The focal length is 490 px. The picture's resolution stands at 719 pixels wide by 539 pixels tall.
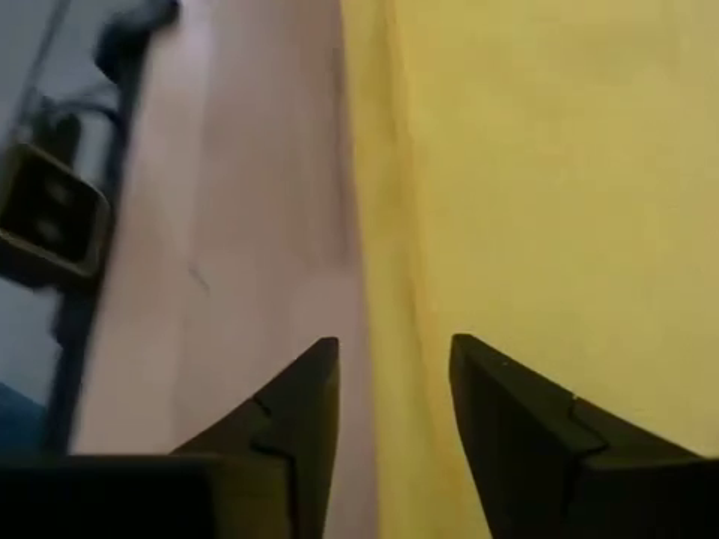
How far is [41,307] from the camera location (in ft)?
4.82

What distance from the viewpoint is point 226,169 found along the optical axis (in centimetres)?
21.6

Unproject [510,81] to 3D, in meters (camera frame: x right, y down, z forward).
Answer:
(0.053, -0.067, 0.174)

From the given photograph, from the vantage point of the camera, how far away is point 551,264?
142 mm

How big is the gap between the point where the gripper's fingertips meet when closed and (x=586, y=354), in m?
0.06

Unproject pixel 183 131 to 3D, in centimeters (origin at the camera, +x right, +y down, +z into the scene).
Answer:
(-8.8, -6.9, 24.0)

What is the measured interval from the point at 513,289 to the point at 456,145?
57 mm

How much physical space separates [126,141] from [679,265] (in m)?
0.25

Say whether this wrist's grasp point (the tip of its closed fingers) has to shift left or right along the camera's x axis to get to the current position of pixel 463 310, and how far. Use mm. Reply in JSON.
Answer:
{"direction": "right", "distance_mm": 23}

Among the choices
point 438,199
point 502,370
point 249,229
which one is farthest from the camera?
point 249,229

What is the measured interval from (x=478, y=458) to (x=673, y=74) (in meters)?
0.14

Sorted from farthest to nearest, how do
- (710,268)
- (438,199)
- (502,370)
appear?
(438,199)
(710,268)
(502,370)

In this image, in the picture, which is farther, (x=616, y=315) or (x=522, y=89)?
(x=522, y=89)

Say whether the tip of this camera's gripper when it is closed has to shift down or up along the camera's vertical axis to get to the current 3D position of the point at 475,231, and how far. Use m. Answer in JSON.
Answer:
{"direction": "up", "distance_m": 0.031}

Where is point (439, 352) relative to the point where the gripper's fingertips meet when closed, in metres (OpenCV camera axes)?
(0.015, 0.005, 0.032)

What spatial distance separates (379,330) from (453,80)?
0.326 feet

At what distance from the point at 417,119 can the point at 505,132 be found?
33 millimetres

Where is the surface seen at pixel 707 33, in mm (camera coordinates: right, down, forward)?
(112, -76, 158)

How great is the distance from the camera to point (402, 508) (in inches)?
5.04

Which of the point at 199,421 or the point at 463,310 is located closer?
the point at 463,310

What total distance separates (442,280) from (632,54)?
100 mm

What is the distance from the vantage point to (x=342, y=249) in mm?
176

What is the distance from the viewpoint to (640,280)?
5.23 inches

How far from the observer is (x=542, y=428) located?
2.59 inches

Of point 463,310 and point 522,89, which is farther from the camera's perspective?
point 522,89

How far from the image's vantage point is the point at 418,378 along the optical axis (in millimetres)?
141

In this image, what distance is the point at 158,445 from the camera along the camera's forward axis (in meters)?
0.17
